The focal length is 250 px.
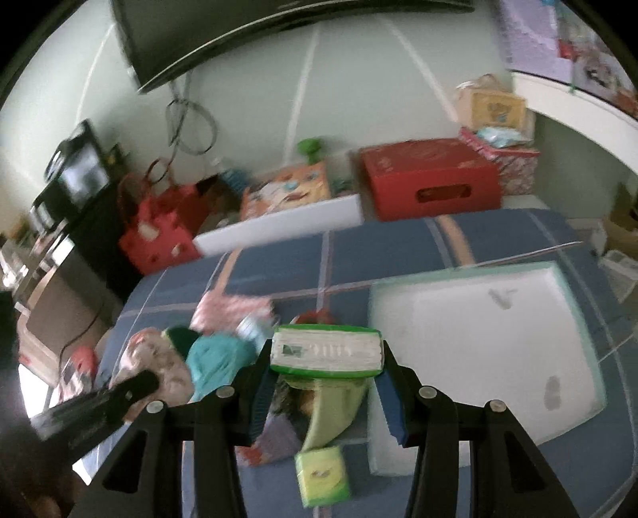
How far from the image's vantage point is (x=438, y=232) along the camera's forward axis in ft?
1.29

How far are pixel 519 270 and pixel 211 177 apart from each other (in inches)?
31.27

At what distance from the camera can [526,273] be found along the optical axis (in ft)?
0.88

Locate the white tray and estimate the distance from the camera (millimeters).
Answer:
[479,343], 245 millimeters

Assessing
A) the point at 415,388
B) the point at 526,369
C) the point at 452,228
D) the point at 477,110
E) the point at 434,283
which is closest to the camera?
the point at 415,388

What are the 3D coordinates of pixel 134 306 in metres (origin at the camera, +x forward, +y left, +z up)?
(0.483, 0.476, -0.064)

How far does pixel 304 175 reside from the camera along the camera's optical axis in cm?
58.5

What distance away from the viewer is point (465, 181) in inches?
18.36

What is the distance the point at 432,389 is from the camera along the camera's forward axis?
7.5 centimetres

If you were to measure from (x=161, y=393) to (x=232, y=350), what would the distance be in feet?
0.31

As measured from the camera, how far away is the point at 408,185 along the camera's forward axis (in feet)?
1.61

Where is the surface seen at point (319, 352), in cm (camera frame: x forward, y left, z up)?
(9.7, 0.1, -2.9)

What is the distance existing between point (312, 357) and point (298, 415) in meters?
0.20

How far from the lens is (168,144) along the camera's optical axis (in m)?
0.61

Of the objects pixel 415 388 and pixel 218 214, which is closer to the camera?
pixel 415 388

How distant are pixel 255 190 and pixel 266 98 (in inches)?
11.59

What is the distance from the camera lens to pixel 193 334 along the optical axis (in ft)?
0.97
